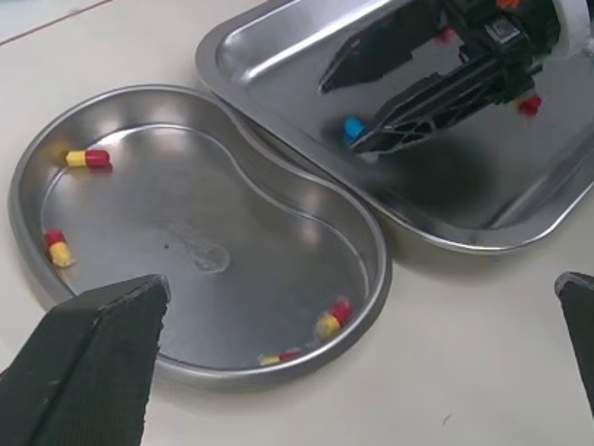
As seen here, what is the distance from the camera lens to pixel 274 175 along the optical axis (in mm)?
273

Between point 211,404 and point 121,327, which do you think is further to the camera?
point 211,404

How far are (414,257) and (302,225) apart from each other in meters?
0.052

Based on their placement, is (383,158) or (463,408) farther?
(383,158)

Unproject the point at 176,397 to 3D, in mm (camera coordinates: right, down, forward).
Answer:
(-43, 62, 203)

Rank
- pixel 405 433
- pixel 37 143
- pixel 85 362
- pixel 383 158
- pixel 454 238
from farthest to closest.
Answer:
pixel 383 158 > pixel 37 143 > pixel 454 238 > pixel 405 433 > pixel 85 362

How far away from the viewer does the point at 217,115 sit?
0.291 metres

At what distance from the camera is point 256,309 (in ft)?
0.762

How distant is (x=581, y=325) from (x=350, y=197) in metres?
0.164

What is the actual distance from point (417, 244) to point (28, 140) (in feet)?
0.646

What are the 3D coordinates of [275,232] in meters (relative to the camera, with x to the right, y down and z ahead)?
(-0.009, 0.005, 0.259)

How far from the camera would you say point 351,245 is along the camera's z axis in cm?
24.7

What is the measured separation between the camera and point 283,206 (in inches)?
10.54

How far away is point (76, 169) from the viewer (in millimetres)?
278

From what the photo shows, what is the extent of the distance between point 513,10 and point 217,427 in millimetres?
206

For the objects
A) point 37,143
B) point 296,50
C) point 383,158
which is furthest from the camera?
point 296,50

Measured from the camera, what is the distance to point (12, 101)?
31.0cm

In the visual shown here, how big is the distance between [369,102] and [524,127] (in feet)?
0.282

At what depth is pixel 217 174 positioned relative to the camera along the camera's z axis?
28.2 cm

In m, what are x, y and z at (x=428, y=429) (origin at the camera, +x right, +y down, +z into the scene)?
(0.046, 0.072, 0.197)

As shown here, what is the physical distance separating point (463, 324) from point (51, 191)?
0.189 meters

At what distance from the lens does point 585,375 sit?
0.091 m
